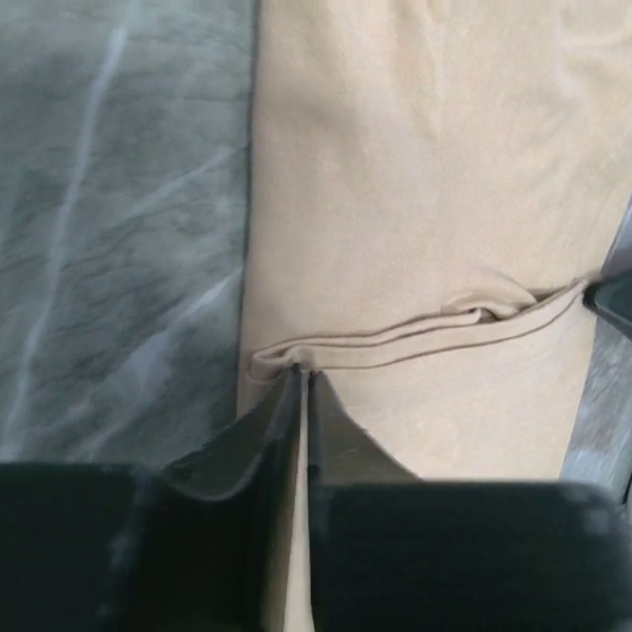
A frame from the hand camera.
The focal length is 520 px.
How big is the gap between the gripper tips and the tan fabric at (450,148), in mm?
About 90 millimetres from the tan fabric at (450,148).
